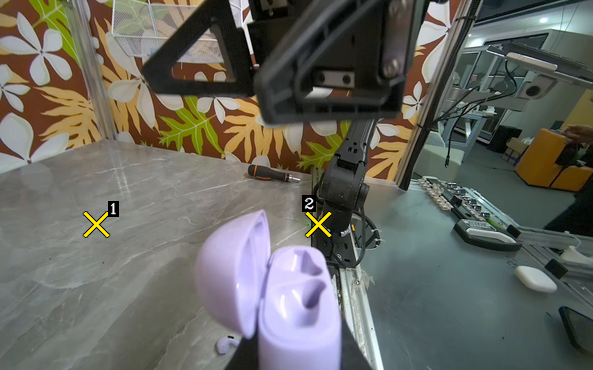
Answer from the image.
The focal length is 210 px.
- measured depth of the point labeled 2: 17.7 inches.
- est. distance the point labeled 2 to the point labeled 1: 16.6 inches.
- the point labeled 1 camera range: 15.0 inches.
